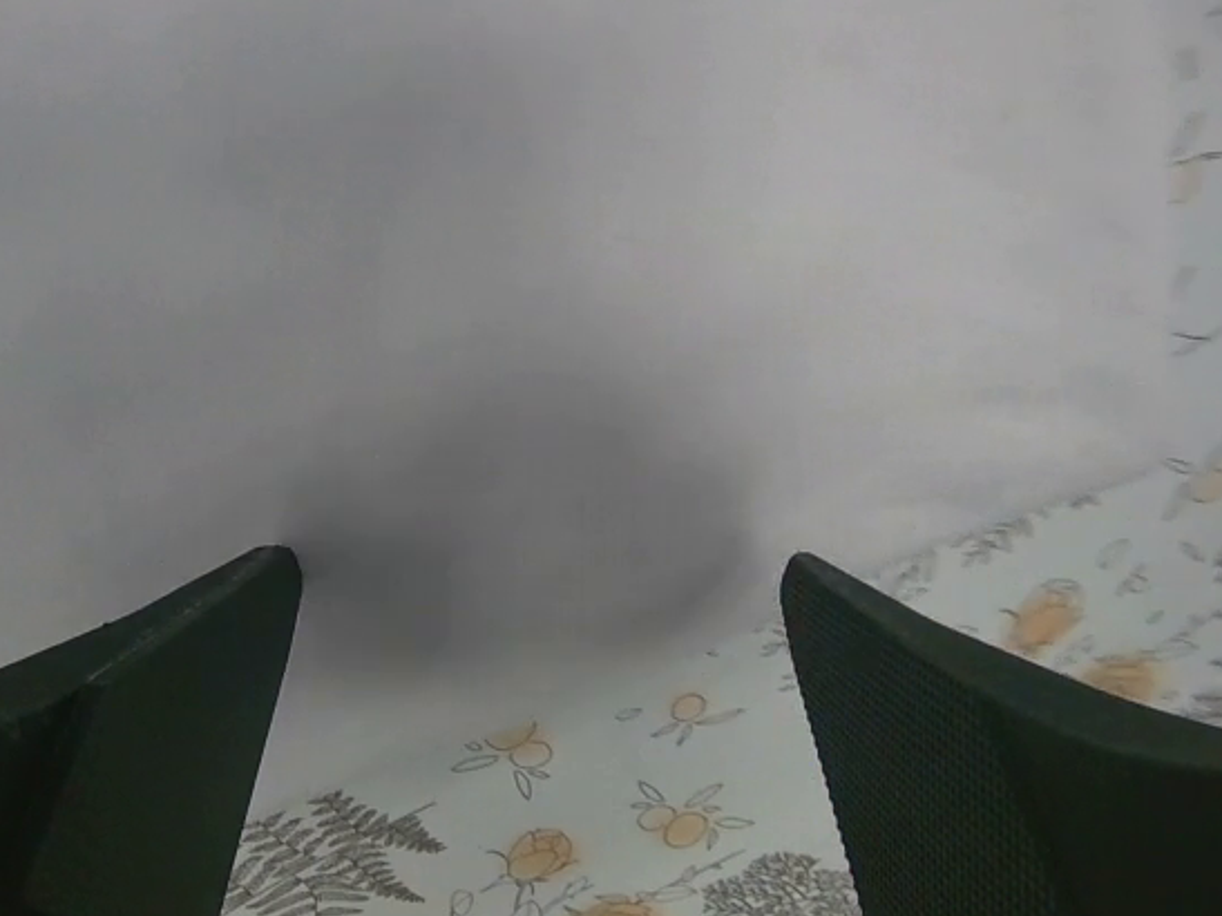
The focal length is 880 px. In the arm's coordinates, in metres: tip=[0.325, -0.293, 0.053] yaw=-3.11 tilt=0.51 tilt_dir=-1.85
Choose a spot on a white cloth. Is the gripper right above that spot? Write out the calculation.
White cloth: at (550, 278)
Where the gripper would land: (508, 494)
Offset right in the image ≈ 0.008 m
Offset up in the image ≈ 0.044 m
Image right, in the arm's axes = (cos(yaw), sin(yaw)) = (cos(-3.11), sin(-3.11)) = (-1.000, -0.032)
Image up, in the arm's axes = (-sin(yaw), cos(yaw)) = (0.032, -1.000)
Move = offset right · image right + offset up · image up = 0.008 · (-1.000, -0.032) + 0.044 · (0.032, -1.000) = (-0.007, -0.044) m
New position = tip + move = (0.325, -0.293) + (-0.007, -0.044) = (0.318, -0.337) m
Distance to move = √((-0.007)² + (-0.044)²) = 0.045 m
Lined up (within 0.02 m)? 0.045 ≥ 0.02, so no
